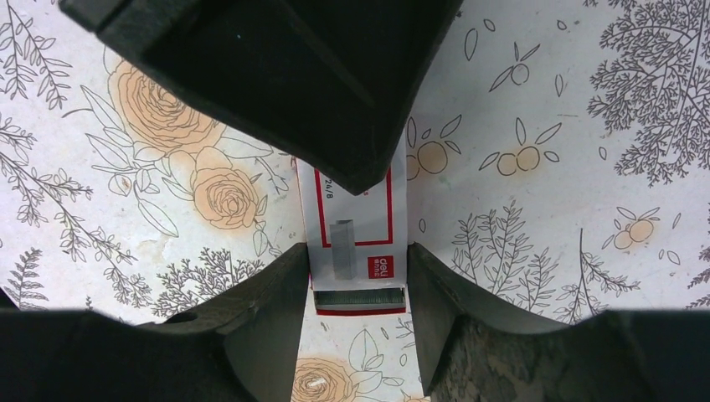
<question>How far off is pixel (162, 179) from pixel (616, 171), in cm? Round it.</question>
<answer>18</answer>
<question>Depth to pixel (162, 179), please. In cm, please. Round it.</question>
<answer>14</answer>
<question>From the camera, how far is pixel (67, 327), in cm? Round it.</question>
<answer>3</answer>
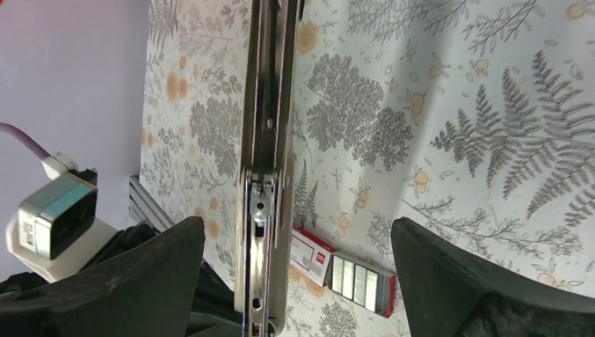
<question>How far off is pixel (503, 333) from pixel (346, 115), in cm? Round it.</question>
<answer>29</answer>
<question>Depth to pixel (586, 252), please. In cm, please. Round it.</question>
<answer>22</answer>
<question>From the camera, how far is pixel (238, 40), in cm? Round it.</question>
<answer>46</answer>
